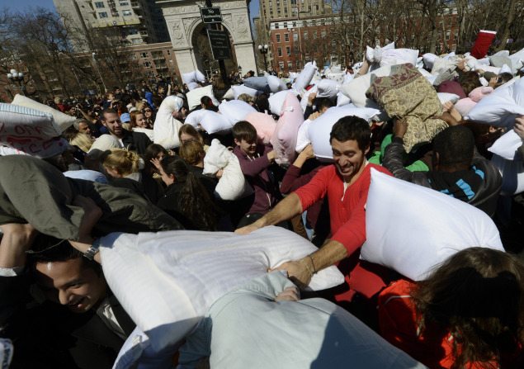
- in the picture how much farther away the person in black jacket @ (450, 167) is than the large white pillow @ (192, 273)
(Unit: m)
- 0.57 m
- Report the depth difference of the pink pillow @ (287, 130) with respect to the man in red long-sleeve shirt @ (342, 209). (Unit: m)
- 0.50 m
- Report the depth value at point (246, 151). (Unit: m)
- 2.25 m
- Say the depth of the woman with dark hair @ (186, 196). (Unit: m)
- 1.78 m
- Which is nearest the camera out of point (329, 179) and point (222, 290)?
- point (222, 290)
- I need to know if point (469, 228) is closer than 2 m to the camera.
- yes
